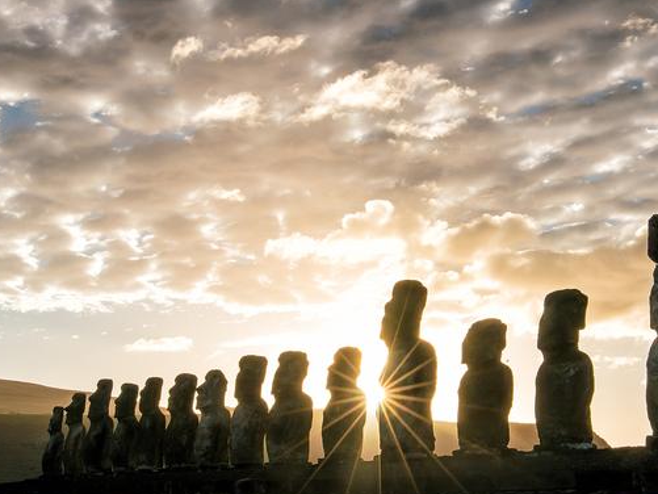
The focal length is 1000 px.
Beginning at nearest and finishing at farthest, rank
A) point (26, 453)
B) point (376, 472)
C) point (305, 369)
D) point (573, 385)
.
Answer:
point (573, 385)
point (376, 472)
point (305, 369)
point (26, 453)

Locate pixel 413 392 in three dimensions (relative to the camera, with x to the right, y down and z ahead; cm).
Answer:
(159, 277, 1876)

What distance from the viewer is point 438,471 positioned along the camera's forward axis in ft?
54.5

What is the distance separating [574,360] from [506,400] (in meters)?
1.95

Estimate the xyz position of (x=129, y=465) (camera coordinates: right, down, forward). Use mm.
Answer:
(-6304, 6925, 31036)

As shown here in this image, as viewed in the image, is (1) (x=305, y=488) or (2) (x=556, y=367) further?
(1) (x=305, y=488)

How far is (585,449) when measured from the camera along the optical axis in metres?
14.4

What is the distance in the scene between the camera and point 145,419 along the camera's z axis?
30.9 meters

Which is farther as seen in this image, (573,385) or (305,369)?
(305,369)

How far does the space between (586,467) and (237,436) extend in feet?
39.5

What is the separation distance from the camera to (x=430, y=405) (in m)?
18.4

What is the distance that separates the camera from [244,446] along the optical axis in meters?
24.0

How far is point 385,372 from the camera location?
63.4ft

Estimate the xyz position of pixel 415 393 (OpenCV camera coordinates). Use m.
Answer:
(1.64, 2.79, 18.71)

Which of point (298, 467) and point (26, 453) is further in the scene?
point (26, 453)

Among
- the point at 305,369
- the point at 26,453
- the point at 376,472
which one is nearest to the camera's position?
the point at 376,472

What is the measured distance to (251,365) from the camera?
25711 mm

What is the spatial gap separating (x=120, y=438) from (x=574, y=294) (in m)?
20.6

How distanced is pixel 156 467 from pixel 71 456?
7097 millimetres

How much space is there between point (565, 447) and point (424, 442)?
3819mm

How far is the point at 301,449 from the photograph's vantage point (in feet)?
71.4

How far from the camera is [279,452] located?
2160cm

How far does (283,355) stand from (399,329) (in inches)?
192
